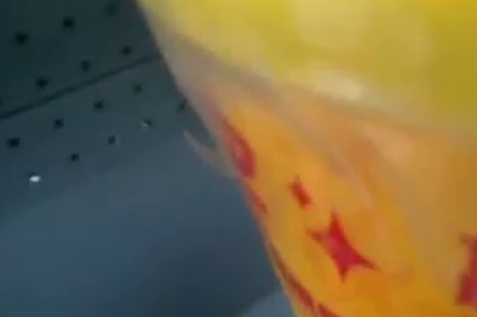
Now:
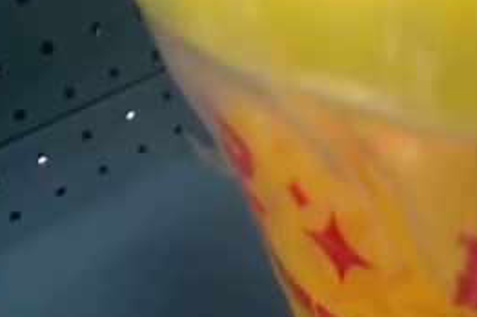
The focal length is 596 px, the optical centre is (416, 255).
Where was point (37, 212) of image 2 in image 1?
[9, 197]
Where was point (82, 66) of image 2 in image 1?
[55, 59]
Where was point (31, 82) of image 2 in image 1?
[6, 72]
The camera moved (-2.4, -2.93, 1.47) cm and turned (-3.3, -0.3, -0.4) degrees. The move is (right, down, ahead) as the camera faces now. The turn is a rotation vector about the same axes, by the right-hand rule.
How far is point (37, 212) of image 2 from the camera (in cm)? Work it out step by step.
Match in image 1: (9, 197)
Lens distortion: too large to triangulate
Depth ≈ 30.6 cm
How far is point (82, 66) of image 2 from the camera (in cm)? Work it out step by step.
Match in image 1: (55, 59)
Lens distortion: too large to triangulate
Depth ≈ 29.1 cm
